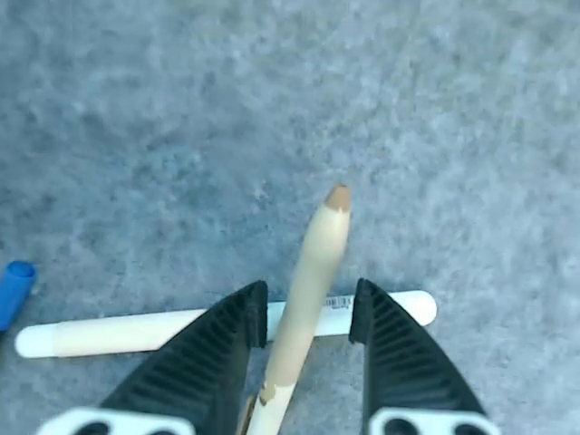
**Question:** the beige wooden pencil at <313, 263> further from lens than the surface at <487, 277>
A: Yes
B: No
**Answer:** B: No

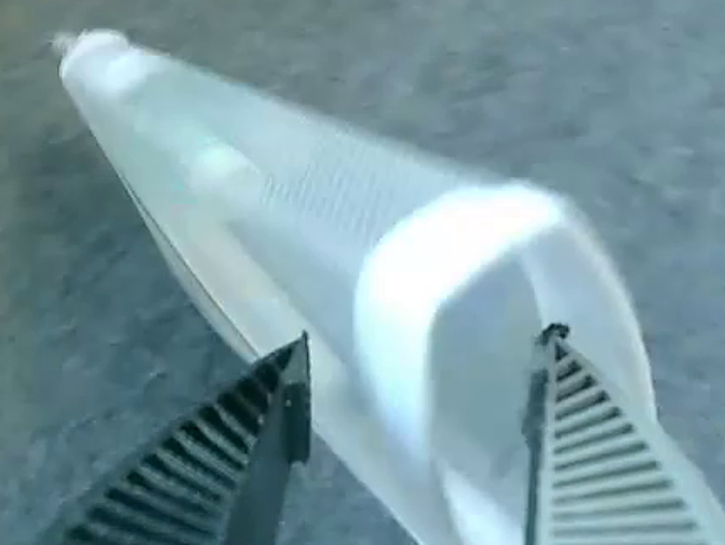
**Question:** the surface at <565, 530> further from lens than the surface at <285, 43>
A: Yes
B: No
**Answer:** B: No

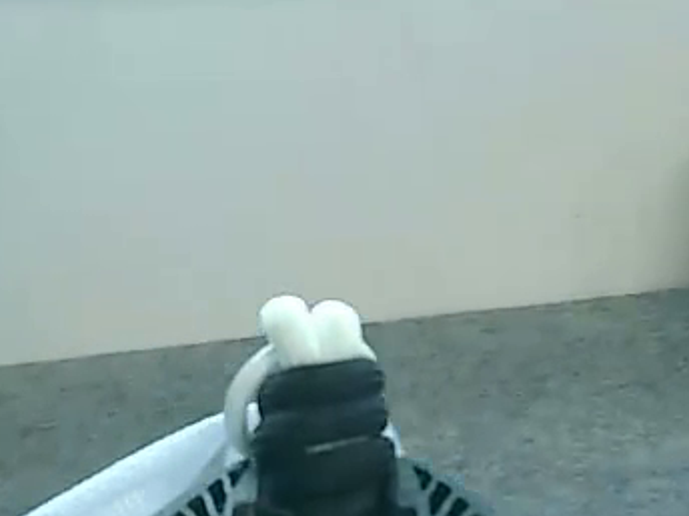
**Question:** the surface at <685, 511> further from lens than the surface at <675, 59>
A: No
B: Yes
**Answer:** A: No

